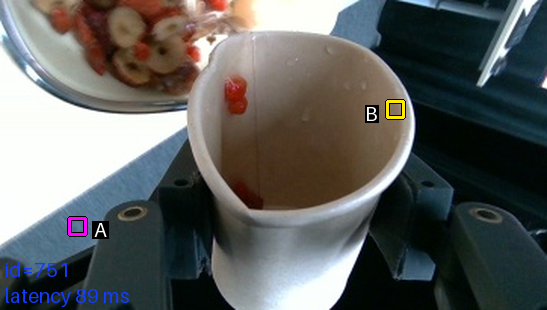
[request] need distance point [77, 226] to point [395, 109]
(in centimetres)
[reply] 109.2 cm or so.
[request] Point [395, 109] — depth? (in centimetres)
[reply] Its depth is about 8.7 cm.
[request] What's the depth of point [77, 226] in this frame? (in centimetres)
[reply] The depth is 96.1 cm.
